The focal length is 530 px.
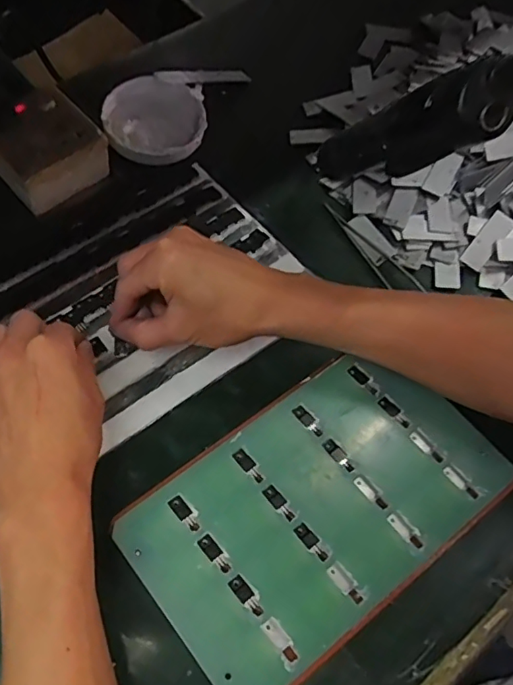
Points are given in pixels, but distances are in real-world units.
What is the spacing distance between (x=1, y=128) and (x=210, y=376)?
0.943ft

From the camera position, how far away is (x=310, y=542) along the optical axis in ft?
1.105

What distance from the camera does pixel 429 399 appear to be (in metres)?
0.398

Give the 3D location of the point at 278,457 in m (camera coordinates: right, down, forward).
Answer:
(0.014, 0.081, 0.362)

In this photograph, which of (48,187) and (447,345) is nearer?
(447,345)

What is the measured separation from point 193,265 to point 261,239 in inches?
5.87

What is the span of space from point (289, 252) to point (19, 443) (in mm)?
293

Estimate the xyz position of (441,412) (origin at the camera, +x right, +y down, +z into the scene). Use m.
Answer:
(0.131, 0.053, 0.397)

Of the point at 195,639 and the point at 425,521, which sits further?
the point at 425,521

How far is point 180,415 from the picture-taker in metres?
0.394

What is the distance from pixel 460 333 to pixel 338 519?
141 millimetres

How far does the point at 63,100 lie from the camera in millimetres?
501

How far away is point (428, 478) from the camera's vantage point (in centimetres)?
37.3

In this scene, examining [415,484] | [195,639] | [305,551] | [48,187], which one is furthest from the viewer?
[48,187]

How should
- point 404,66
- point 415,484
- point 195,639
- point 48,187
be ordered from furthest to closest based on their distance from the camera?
1. point 404,66
2. point 48,187
3. point 415,484
4. point 195,639

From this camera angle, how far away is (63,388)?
11.48 inches

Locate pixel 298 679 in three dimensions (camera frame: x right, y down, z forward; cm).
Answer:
(2.5, 20.0, 29.4)

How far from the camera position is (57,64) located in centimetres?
147.4

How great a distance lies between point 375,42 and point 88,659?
0.699 meters

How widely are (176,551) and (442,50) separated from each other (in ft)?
1.995

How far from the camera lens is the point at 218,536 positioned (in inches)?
12.95

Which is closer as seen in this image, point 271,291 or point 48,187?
point 271,291

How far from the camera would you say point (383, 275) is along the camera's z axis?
489 mm
